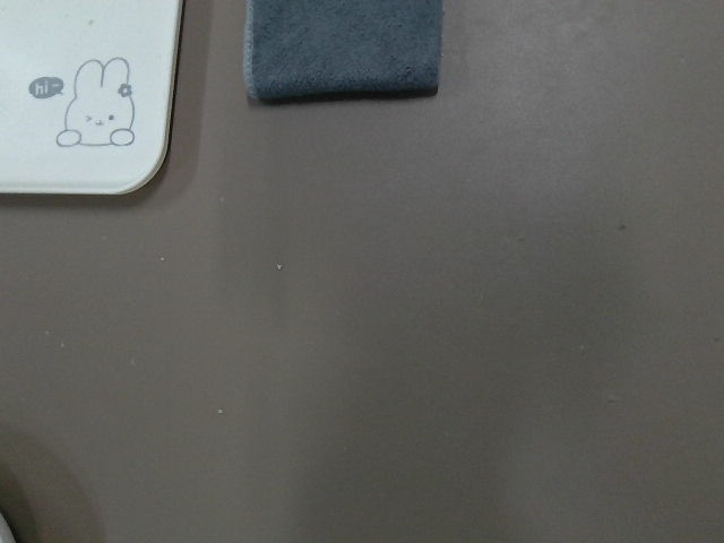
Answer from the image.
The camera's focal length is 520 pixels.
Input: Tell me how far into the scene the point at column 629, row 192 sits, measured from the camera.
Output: 11.5 in.
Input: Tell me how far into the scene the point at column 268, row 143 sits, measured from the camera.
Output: 13.2 in.
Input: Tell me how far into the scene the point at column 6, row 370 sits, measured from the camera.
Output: 13.8 in.
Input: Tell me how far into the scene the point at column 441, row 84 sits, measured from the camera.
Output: 12.6 in.
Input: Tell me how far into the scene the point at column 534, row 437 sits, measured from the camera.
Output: 11.3 in.
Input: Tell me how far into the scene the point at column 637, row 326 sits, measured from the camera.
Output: 11.2 in.
